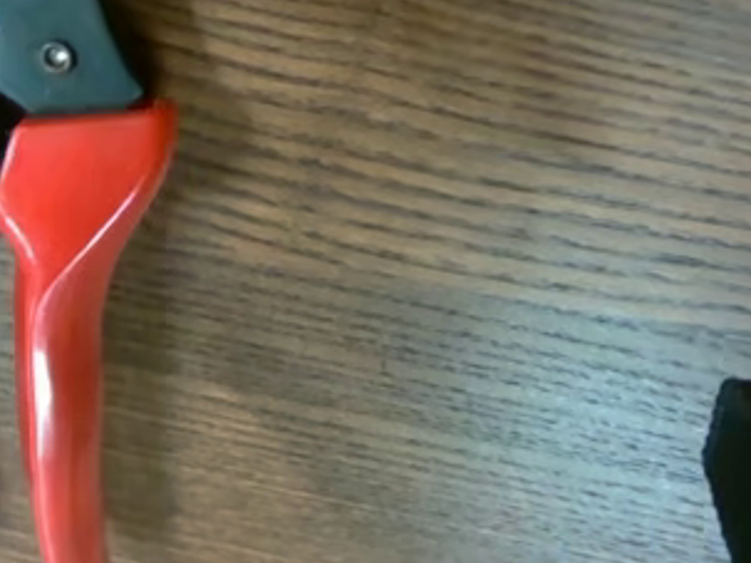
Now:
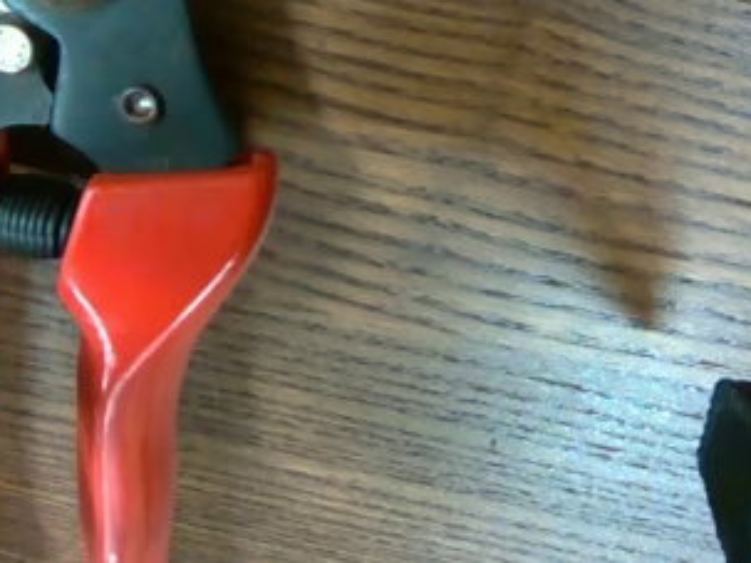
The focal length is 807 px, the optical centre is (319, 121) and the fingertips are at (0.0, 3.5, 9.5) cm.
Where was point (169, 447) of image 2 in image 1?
[93, 365]
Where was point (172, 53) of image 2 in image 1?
[81, 13]
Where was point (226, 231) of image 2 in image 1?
[132, 162]
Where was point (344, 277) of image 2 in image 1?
[243, 215]
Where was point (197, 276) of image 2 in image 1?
[108, 201]
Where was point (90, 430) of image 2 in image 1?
[23, 349]
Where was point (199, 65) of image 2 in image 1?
[105, 23]
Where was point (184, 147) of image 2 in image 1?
[94, 92]
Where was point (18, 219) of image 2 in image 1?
out of view
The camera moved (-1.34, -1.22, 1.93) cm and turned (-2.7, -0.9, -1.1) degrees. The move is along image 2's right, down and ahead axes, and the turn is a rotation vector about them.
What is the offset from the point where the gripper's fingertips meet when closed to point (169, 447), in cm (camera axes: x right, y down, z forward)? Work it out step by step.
In image 1: (93, 365)
Lens distortion: small
With the camera's turn undone = (93, 365) rotated by (2.7, 0.9, 1.1) degrees = (105, 319)
Shift in y = 319 - 447 = -128 px
Pixels from centre = 319 - 121 = 198 px
Depth = (focal length * move down - pixels from centre * move ahead) / shift = (807 * (-1.22) - 198 * 1.93) / (-128) = (-984.54 - 382.14) / (-128) = -1366.68 / (-128) = 10.7 cm
Right of the camera = (x - centre x) * depth / focal length = (169 - 319) * 10.7 / 807 = -2.0 cm
Down from the camera = (y - centre y) * depth / focal length = (447 - 121) * 10.7 / 807 = 4.3 cm
Offset = (right, down, depth) - fingertips = (-2.0, 4.3, 10.7) - (0.0, 3.5, 9.5) = (-2.0, 0.8, 1.2) cm
Is that point where the fingertips would close? maybe
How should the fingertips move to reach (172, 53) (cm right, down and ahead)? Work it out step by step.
In image 1: (81, 13)
Lens distortion: small
With the camera's turn undone = (81, 13) rotated by (2.7, 0.9, 1.1) degrees = (95, -30)
Shift in y = -30 - 53 = -83 px
Pixels from centre = -30 - 121 = -151 px
Depth = (focal length * move down - pixels from centre * move ahead) / shift = (807 * (-1.22) - (-151) * 1.93) / (-83) = (-984.54 - (-291.43)) / (-83) = -693.11 / (-83) = 8.4 cm
Right of the camera = (x - centre x) * depth / focal length = (172 - 319) * 8.4 / 807 = -1.5 cm
Down from the camera = (y - centre y) * depth / focal length = (53 - 121) * 8.4 / 807 = -0.7 cm
Offset = (right, down, depth) - fingertips = (-1.5, -0.7, 8.4) - (0.0, 3.5, 9.5) = (-1.5, -4.2, -1.1) cm
Is that point where the fingertips would close? no
